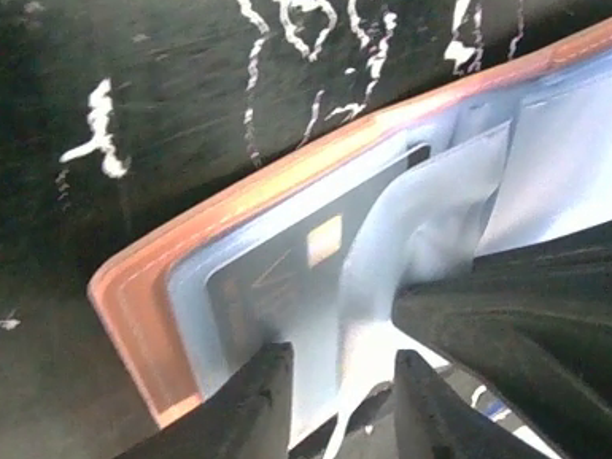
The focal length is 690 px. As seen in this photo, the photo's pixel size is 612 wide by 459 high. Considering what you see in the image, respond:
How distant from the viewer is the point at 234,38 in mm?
100

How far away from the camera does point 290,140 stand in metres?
0.121

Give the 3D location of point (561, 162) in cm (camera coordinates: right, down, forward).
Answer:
(6.3, -1.6, 16.6)

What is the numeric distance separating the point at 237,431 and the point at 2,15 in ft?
0.193

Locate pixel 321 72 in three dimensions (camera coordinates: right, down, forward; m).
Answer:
(0.003, -0.025, 0.114)

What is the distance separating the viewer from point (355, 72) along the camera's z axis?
0.118 meters

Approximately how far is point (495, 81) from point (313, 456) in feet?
0.501

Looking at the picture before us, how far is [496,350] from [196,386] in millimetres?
69

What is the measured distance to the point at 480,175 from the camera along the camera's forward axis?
15.2 centimetres

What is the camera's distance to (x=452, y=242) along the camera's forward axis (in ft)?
0.534

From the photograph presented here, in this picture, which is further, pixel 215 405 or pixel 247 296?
pixel 247 296

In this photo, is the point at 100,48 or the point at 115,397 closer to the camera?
the point at 100,48

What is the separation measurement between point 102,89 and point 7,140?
1.4 cm

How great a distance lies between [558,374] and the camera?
0.147 metres

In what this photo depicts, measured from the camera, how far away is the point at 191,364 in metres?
0.136

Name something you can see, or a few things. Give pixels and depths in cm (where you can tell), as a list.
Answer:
- dark card (283,280): 13.6 cm
- clear sleeve (387,232)

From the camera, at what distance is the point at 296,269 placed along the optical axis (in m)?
0.137
